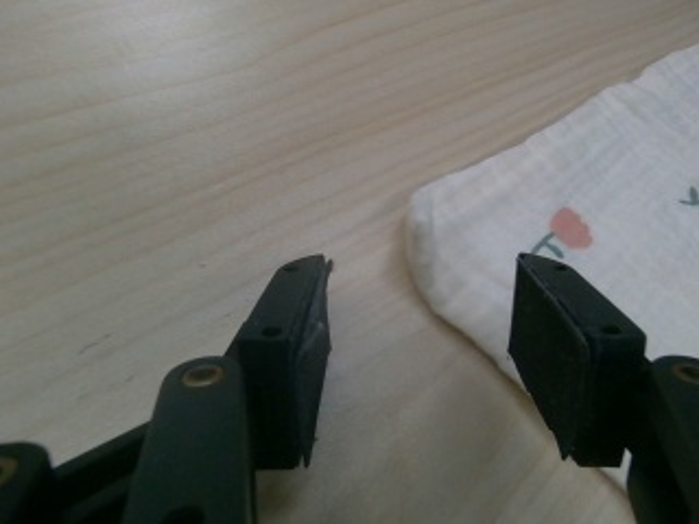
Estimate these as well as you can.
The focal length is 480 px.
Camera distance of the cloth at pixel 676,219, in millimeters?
159 millimeters
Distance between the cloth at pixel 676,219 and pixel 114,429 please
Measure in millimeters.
180 millimeters
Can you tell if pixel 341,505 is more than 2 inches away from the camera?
Yes
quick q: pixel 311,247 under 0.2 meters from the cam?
Yes
